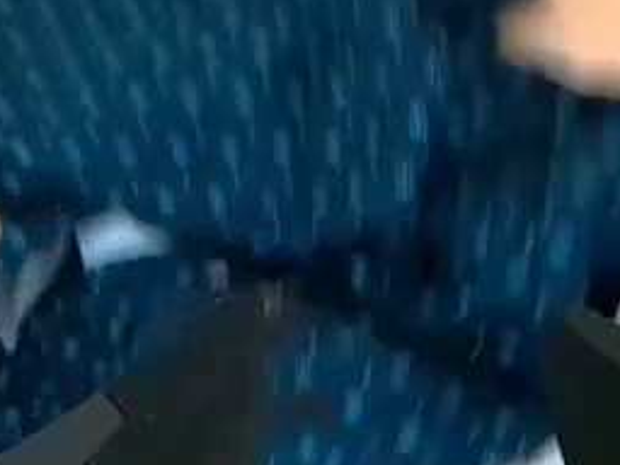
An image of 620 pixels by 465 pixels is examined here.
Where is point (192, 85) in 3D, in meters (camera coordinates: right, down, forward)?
(-0.032, -0.040, 0.212)

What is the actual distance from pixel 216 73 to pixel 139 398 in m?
0.15

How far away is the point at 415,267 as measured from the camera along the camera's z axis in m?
0.21

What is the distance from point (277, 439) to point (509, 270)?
0.07m

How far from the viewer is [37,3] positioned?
21.9 cm

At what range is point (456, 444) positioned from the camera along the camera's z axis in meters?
0.20

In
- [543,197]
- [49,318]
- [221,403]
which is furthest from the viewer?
[49,318]

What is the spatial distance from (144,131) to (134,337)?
6.1 cm

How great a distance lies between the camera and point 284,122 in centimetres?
21.0

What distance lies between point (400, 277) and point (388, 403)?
3.2 cm

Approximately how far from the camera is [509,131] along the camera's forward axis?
8.22 inches

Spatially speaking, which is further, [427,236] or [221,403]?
[427,236]

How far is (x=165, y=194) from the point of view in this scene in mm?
209

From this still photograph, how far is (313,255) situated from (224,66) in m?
0.06

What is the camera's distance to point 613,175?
0.20 m

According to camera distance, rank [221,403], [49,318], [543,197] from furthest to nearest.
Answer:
[49,318] → [543,197] → [221,403]

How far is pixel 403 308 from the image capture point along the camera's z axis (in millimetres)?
206

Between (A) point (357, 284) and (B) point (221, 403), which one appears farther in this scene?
(A) point (357, 284)

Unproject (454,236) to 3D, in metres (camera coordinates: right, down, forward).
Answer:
(0.037, 0.001, 0.202)

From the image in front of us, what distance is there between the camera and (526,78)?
21.6 centimetres

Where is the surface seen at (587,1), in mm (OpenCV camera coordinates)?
(98, -82, 270)

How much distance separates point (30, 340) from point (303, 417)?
9.3 centimetres

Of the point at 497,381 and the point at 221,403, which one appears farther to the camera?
the point at 497,381
